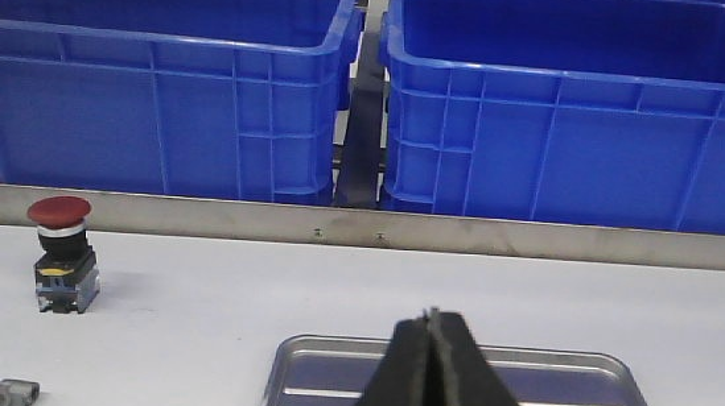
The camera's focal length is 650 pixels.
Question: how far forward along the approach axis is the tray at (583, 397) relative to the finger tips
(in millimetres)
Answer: approx. 257 millimetres

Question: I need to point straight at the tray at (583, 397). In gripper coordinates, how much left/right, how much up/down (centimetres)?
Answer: 10.3 centimetres to the right; 20.9 centimetres down

